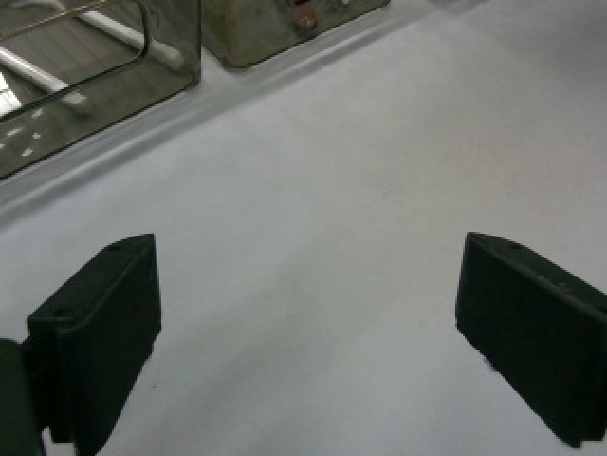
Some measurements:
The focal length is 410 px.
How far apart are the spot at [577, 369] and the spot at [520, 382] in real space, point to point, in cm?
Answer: ~1.5cm
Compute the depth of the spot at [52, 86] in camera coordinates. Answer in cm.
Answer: ~19.3cm
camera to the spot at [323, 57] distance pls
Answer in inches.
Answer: ~10.1in
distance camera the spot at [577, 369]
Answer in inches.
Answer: ~2.8in
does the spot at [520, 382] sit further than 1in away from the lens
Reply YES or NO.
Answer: YES
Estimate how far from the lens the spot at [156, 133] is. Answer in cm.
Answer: ~20.2cm
